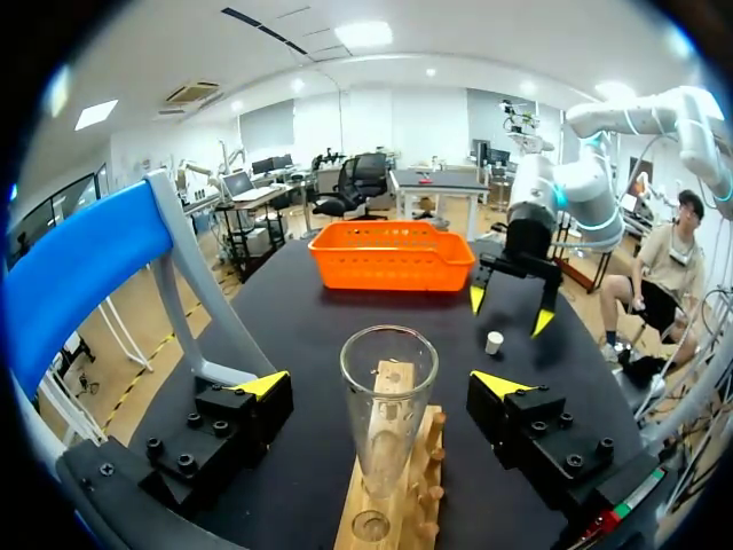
1. The orange basket seen at x=389, y=256 is how far from the camera? Measure in centimetres.
about 39 cm
2. The point at x=416, y=160 is how far from the camera? Measure in centimetres.
about 453 cm
3. The point at x=394, y=78 is how far from the camera? Measure in centimetres.
about 334 cm
4. The point at x=417, y=93 is how far from the camera? Measure in centimetres.
about 373 cm
5. The point at x=249, y=248 is how far from the camera? Measure in centimetres.
about 229 cm
